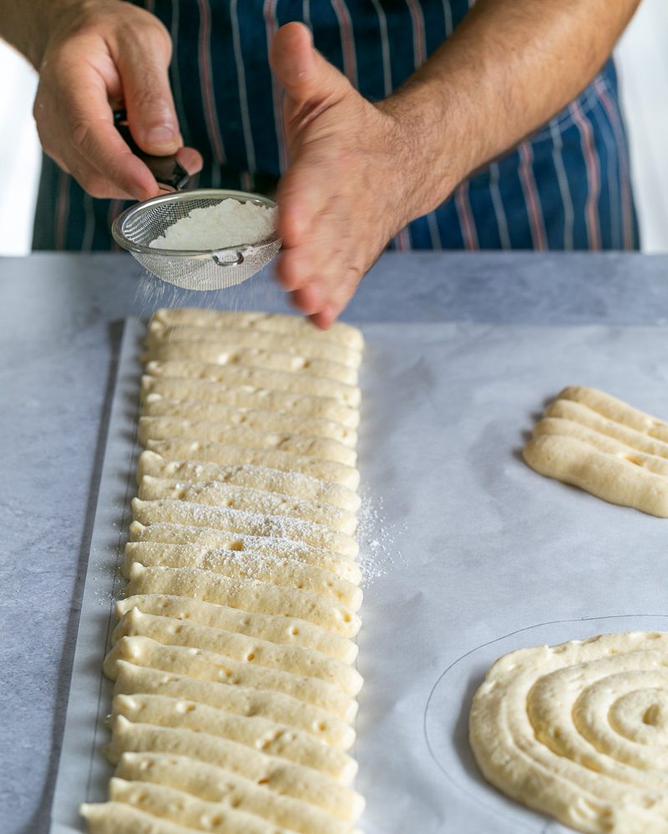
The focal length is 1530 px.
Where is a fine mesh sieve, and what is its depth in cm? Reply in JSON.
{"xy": [191, 260], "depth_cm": 69.1}
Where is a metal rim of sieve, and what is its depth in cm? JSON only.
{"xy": [191, 253], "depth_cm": 68.5}
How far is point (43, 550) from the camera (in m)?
0.737
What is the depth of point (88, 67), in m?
0.785
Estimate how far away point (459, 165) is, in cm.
80.9
